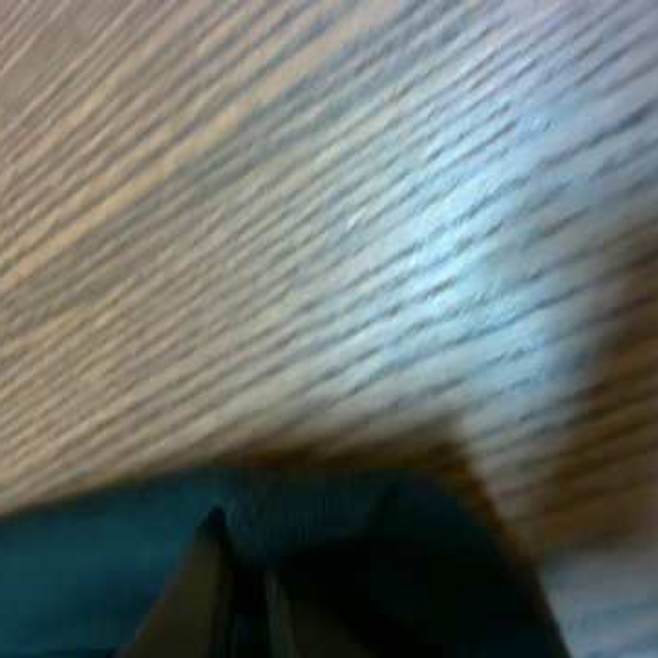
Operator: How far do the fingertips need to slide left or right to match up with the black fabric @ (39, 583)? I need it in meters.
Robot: 0.054 left
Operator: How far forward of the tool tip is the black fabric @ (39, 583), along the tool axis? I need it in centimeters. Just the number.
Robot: 3.9
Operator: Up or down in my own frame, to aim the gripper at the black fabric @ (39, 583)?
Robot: down
